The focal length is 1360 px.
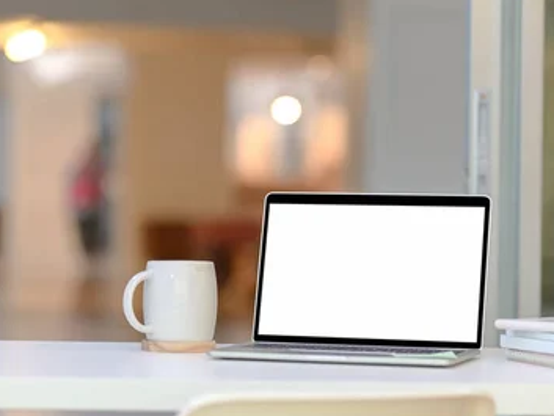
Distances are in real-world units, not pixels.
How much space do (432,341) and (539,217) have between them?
5.70 ft

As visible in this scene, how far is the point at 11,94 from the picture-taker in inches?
669

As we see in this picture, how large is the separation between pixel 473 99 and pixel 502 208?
0.33 meters

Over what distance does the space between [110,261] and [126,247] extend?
26.8 inches

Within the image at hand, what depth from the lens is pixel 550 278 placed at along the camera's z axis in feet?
13.1

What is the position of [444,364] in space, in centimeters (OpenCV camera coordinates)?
(25, 24, 205)

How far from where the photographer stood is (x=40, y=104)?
664 inches

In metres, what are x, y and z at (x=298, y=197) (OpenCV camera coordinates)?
(0.04, -0.02, 2.32)

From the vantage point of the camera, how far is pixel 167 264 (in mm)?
2219

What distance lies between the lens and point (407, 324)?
223 centimetres

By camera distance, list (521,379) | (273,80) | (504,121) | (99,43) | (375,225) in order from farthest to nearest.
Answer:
(273,80), (99,43), (504,121), (375,225), (521,379)

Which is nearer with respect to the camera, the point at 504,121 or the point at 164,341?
the point at 164,341

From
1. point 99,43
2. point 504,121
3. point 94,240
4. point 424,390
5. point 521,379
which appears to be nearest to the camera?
point 424,390

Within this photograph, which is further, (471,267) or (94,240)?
(94,240)

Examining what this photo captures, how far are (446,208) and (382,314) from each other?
21cm

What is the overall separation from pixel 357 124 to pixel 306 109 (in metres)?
11.6

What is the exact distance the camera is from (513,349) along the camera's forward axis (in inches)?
87.1

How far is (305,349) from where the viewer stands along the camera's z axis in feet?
7.11

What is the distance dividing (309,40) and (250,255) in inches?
86.5

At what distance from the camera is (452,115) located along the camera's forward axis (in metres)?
7.79

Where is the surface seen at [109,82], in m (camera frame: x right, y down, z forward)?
(-2.13, -1.59, 17.19)

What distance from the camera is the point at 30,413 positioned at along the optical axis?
5.40 m

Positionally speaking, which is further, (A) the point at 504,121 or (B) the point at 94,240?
(B) the point at 94,240
